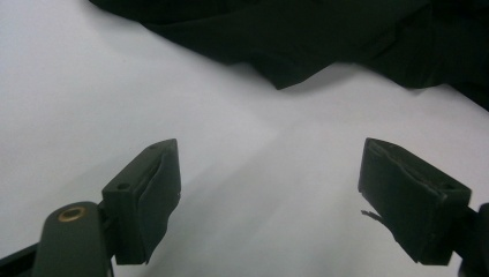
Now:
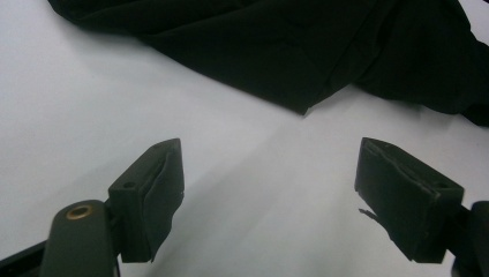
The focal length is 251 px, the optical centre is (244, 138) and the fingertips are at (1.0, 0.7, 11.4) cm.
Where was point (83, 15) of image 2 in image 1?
[107, 1]
